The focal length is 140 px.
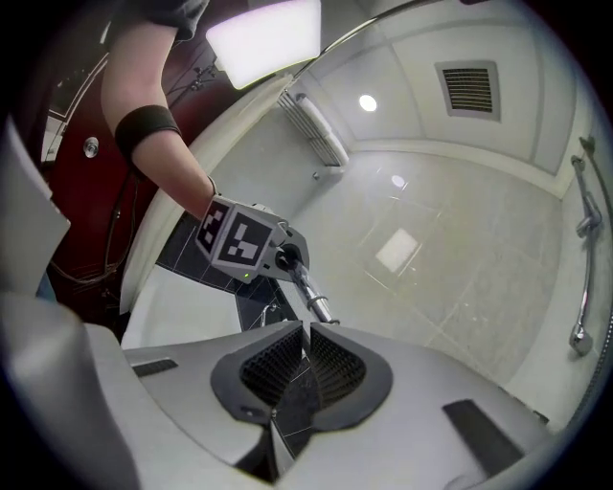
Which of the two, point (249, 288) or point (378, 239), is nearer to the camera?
point (378, 239)

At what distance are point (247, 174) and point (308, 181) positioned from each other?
0.481m

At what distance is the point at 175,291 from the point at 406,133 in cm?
189.4

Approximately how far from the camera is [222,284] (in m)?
1.157

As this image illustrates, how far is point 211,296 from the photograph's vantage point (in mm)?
1031

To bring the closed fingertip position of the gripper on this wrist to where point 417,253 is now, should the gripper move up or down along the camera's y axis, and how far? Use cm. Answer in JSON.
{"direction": "up", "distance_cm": 3.6}

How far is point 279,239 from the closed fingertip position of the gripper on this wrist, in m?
0.109

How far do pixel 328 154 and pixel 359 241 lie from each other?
699 mm

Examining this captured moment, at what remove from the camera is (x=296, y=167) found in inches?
40.04

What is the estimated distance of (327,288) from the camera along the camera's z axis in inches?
27.07

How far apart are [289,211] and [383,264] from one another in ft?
2.768

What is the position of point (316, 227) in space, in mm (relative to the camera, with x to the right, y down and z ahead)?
(56, -143, 950)

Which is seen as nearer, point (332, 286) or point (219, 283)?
point (332, 286)

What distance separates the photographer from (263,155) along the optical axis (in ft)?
2.869

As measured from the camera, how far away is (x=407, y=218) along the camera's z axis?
0.576 m

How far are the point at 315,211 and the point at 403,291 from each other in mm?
771

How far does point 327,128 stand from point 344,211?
1.791ft

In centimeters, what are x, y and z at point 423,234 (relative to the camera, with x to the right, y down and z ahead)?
(47.4, -5.7, 49.9)

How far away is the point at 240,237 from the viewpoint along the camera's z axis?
14.2 cm

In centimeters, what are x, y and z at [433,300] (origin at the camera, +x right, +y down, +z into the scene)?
(42.8, 17.5, 38.7)

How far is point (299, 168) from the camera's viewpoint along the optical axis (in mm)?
1033

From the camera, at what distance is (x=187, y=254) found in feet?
2.964

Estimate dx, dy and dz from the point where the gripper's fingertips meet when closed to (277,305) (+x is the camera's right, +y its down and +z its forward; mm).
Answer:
(-182, 297, 736)

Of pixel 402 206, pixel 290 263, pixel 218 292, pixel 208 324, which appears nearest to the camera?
pixel 290 263

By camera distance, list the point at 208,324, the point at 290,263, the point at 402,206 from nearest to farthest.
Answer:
the point at 290,263 → the point at 402,206 → the point at 208,324

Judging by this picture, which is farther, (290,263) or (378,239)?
(378,239)

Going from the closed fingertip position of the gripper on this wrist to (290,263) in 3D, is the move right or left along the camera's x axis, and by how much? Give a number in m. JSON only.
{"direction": "left", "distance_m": 0.024}
